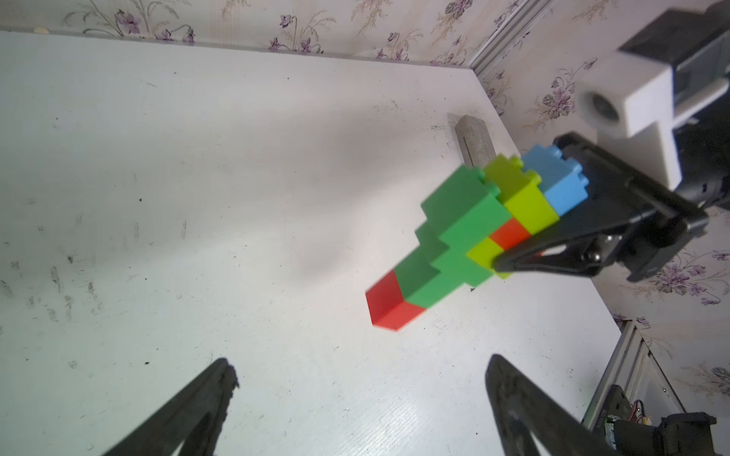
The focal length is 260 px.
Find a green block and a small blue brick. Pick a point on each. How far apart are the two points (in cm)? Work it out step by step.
Green block: pixel (427, 285), depth ≈ 19.4 cm
Small blue brick: pixel (564, 182), depth ≈ 14.9 cm
Offset across the image ≈ 9.5 cm
Depth offset = 19.4 - 14.9 = 4.5 cm
Total distance = √(offset across the image² + depth offset²) = √(9.5² + 4.5²) = 10.5 cm
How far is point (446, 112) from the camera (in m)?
0.560
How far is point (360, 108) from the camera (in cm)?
43.7
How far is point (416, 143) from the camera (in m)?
0.477
